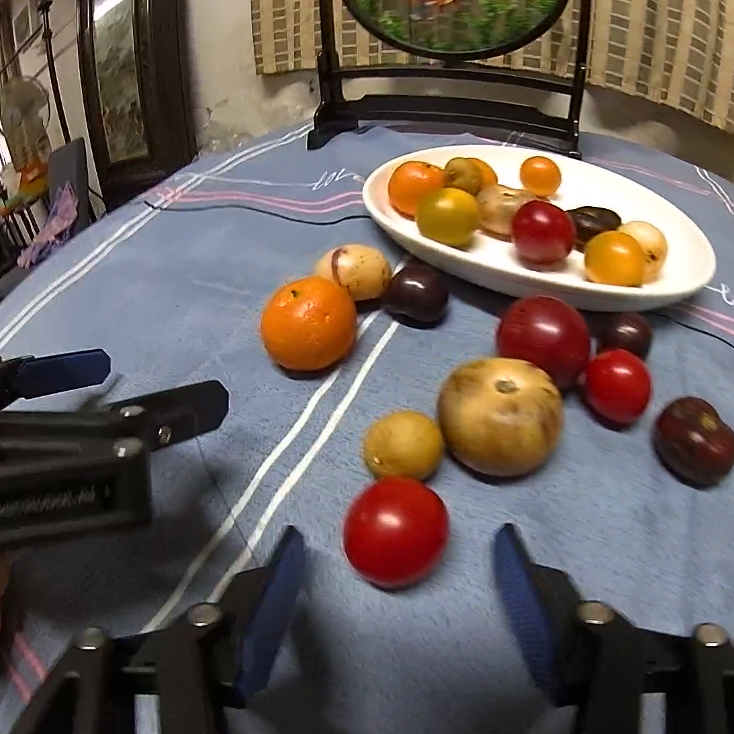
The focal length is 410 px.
**Asked to hand over the right-hand one of the two as seen in the picture, which would you give, the dark wrinkled fruit at (696, 443) or the orange at (307, 322)?**
The dark wrinkled fruit

**Suppose the gripper picks items starting from the bottom of the frame and working up. Which of the orange at (307, 322) or the dark wrinkled fruit at (696, 443) does it pick second?**
The orange

**Would light from a torch held at the dark wrinkled fruit at (696, 443) have to travel right or left across the picture to reach the orange at (307, 322)?**
Left

